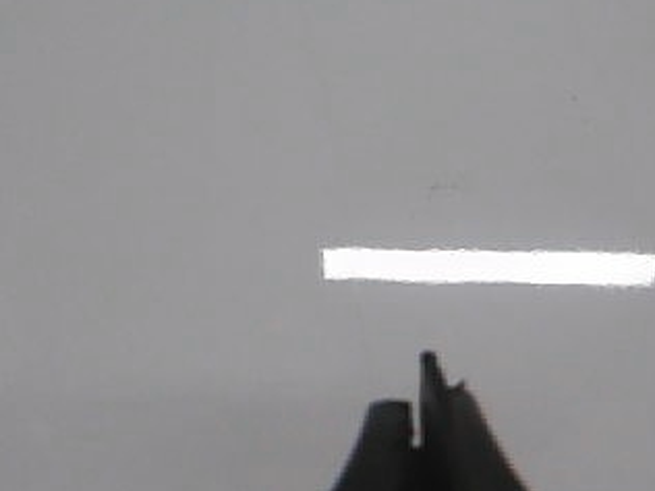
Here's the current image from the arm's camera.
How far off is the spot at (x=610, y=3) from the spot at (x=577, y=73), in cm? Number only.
2.7
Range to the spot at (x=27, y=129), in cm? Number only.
34.7
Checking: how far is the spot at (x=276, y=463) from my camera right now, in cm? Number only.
33.2
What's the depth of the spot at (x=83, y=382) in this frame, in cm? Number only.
33.9
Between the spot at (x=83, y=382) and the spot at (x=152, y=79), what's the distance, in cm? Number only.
10.1
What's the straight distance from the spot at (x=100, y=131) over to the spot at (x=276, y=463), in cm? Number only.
12.3
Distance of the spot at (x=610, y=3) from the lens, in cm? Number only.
33.3
